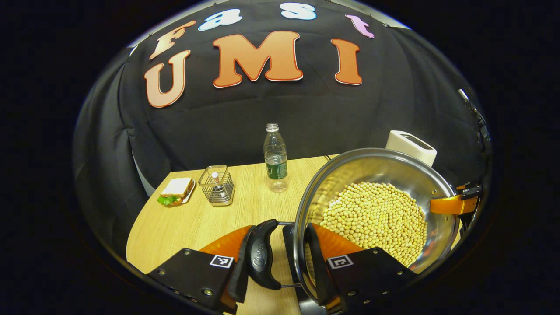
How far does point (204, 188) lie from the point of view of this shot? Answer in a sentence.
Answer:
It's 0.353 metres away.
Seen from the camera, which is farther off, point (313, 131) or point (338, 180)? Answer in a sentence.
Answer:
My answer is point (313, 131).
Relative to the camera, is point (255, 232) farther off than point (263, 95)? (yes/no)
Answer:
No
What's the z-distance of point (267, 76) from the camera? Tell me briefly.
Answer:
Roughly 0.460 metres from the viewpoint.
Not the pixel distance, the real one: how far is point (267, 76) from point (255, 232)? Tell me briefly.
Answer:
Roughly 0.568 metres.
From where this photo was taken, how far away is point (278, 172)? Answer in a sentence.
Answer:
That's 0.380 metres.
